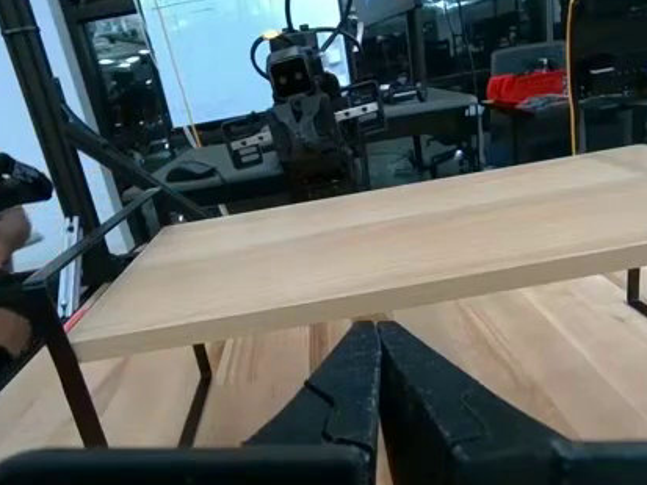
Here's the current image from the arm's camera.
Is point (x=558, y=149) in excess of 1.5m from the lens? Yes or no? Yes.
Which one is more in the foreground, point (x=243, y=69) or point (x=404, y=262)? Point (x=404, y=262).
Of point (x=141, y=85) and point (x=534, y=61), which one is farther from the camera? Point (x=141, y=85).
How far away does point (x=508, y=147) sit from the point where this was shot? 2.73m.
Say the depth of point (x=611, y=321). 0.44m.
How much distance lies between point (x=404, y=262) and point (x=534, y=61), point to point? 2.69m.
